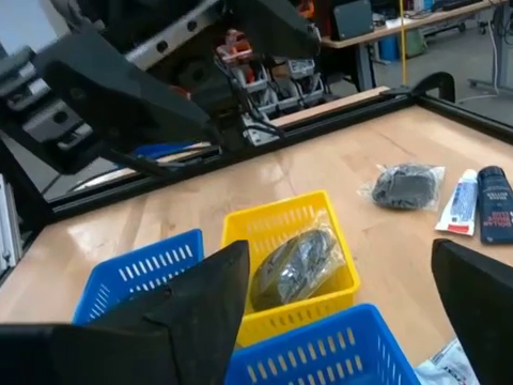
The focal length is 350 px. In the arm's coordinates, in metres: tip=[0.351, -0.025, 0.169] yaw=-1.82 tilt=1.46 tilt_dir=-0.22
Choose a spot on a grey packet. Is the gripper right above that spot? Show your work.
Grey packet: pixel (295, 263)
Where the gripper would land: below the image
Error right in the image ~ -0.052 m
Error up in the image ~ 0.157 m
Image right, in the arm's axes = (cos(yaw), sin(yaw)) = (cos(-1.82), sin(-1.82)) = (-0.247, -0.969)
Image up, in the arm's axes = (-sin(yaw), cos(yaw)) = (0.969, -0.247)
Move = error right * image right + error up * image up = -0.052 * (-0.247, -0.969) + 0.157 * (0.969, -0.247) = (0.165, 0.012) m
Goal = tip + move = (0.351, -0.025) + (0.165, 0.012) = (0.516, -0.013) m
Length of the move = sqrt(0.165**2 + 0.012**2) = 0.165 m
Lined up (within 0.02 m)? 0.165 >= 0.02, so no
